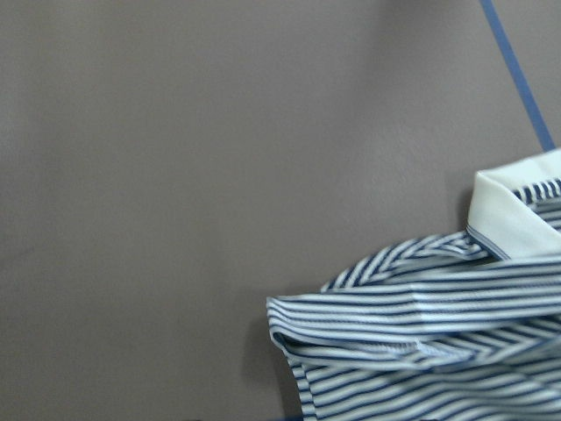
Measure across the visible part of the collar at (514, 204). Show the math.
Real size ≈ 6.4 cm
Opposite edges: (514, 162), (514, 257)
Size in the image = 257 - 162 = 95 px
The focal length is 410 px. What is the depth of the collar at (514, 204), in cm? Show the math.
Distance from the camera = focal length × real size / size in the image = 410 × 6.4 / 95 = 27.6 cm
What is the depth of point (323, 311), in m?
0.231
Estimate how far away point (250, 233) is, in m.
0.255
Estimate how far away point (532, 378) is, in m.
0.229
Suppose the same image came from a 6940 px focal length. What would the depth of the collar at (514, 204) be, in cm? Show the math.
Distance from the camera = focal length × real size / size in the image = 6940 × 6.4 / 95 = 467.5 cm
